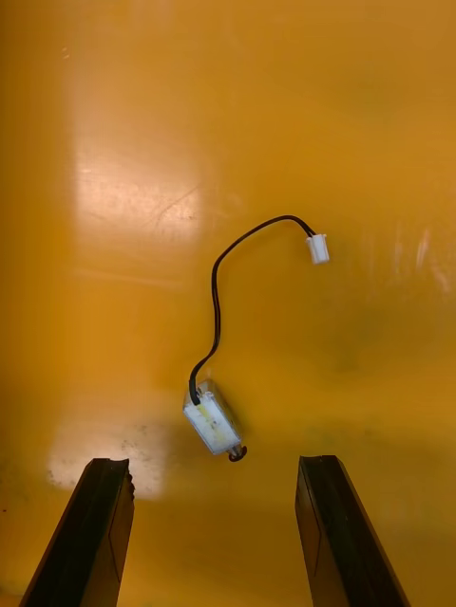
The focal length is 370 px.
Question: Camera-to-point at [96, 559] range (millimeters)? No need to be exact. Digits only.
Answer: 72

Question: For this image, determine the depth of the point at [73, 467]. (Unit: millimeters) No need to be exact. Digits only.
Answer: 135

Question: Compute the depth of the point at [272, 445] in camera coordinates. (Unit: millimeters) No need to be exact. Digits only.
Answer: 131

Question: How far does the camera sit from the point at [199, 302] (millimeters)? No need to be exact. Digits only.
Answer: 123

